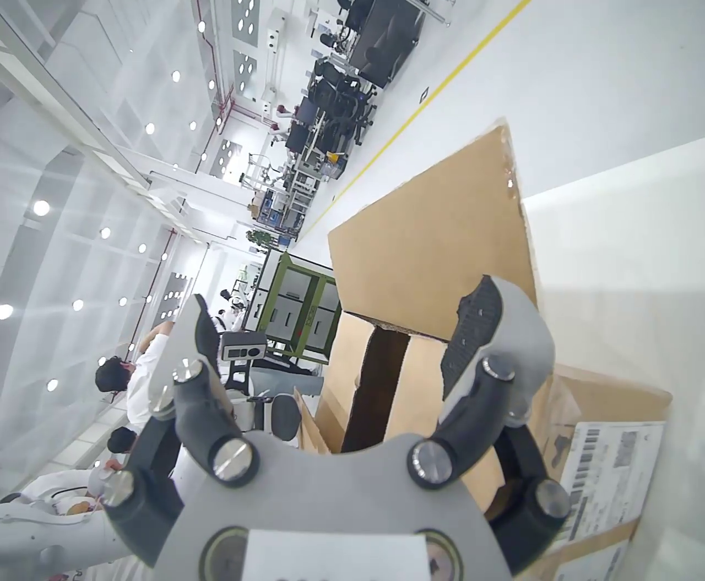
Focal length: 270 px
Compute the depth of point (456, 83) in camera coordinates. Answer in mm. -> 1923 millimetres
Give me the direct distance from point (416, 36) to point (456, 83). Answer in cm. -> 183.7 centimetres
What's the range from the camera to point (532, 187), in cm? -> 108.2 centimetres
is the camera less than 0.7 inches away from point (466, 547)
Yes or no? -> no
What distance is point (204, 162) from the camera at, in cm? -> 604.1 centimetres
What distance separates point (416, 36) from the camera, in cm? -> 300.2 centimetres
